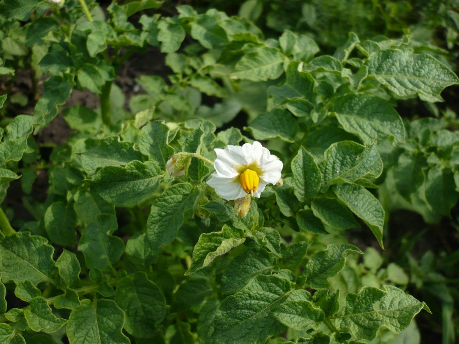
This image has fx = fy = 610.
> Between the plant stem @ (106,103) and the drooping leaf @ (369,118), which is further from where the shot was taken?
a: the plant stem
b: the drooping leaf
a: the plant stem
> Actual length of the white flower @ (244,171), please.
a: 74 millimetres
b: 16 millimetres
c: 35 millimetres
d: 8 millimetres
c: 35 millimetres
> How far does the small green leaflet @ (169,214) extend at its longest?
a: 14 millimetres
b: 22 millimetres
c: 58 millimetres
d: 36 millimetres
d: 36 millimetres
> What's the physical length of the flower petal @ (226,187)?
18 millimetres
